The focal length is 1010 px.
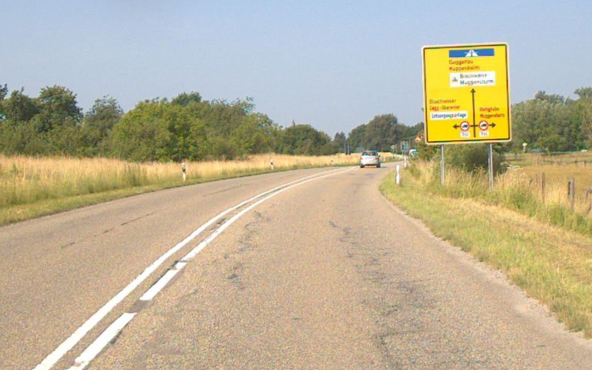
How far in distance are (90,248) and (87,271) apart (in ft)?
9.99

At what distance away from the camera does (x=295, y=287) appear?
36.4 feet

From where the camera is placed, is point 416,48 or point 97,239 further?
point 416,48

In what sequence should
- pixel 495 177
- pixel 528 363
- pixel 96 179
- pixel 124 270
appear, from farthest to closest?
pixel 495 177
pixel 96 179
pixel 124 270
pixel 528 363

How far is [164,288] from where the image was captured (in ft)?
36.6

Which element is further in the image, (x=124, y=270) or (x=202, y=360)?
(x=124, y=270)

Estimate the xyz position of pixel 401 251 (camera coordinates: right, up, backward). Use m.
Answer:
(1.56, -0.95, -14.97)

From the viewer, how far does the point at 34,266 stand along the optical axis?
13.2 m

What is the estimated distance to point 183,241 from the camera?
16615 mm

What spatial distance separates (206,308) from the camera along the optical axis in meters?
9.82

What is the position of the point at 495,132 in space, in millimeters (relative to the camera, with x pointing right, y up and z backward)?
(7239, 1798, -36381)

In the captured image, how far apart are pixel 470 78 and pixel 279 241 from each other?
21.1 m

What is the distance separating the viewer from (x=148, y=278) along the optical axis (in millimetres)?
11952

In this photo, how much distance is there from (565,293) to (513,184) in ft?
74.8

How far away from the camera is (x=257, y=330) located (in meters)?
8.62

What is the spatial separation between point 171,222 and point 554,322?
1360 cm

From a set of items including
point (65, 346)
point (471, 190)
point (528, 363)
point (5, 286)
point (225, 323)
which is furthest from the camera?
point (471, 190)

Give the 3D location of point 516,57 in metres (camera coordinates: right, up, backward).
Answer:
(8.00, 4.39, -36.19)

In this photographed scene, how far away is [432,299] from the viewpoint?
33.8 feet

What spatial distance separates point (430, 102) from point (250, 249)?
22.0m

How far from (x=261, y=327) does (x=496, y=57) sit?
29.1 m

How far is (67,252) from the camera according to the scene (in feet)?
49.4

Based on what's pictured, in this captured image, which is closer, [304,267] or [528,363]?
[528,363]
